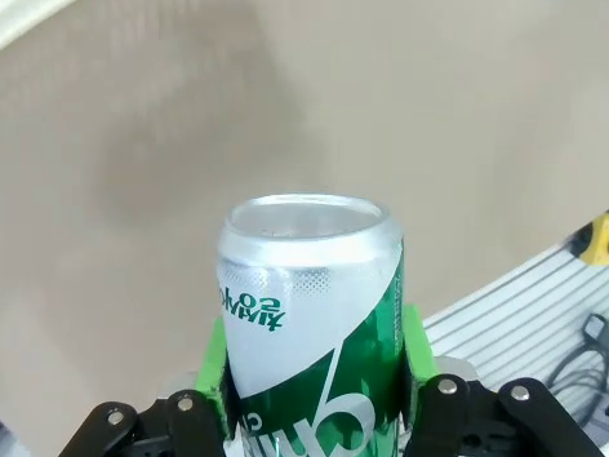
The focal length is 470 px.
In the comparison between the spot at (311,10) and the green can located at (309,323), the closer to the camera is the green can located at (309,323).
The estimated depth of the spot at (80,40) from the camera is 0.31 metres.
The spot at (217,200) sits 0.38 metres from the camera.
The z-distance from the camera to the spot at (398,190) is 0.40 metres.
When the spot at (129,208) and the spot at (259,323) are compared by distance to the camera, the closer is the spot at (259,323).
